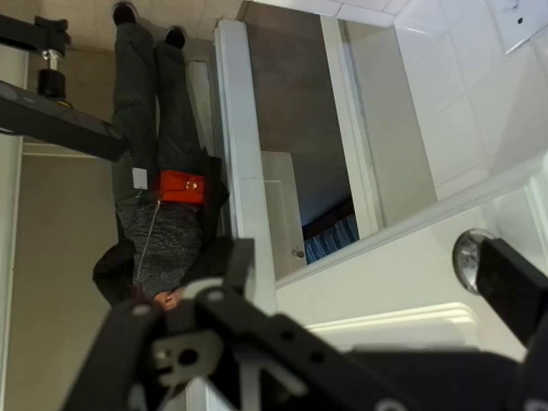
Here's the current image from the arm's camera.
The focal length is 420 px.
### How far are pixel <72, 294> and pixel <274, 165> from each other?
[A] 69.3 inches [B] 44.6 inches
[A] 69.3 inches

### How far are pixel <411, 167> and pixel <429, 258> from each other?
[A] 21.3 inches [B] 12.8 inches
[A] 21.3 inches

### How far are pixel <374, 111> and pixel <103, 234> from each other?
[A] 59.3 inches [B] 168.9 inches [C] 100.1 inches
[C] 100.1 inches

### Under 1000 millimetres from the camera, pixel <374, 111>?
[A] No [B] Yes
[B] Yes

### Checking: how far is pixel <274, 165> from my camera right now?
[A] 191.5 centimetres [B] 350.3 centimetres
[B] 350.3 centimetres

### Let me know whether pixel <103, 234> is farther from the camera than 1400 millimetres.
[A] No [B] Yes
[B] Yes

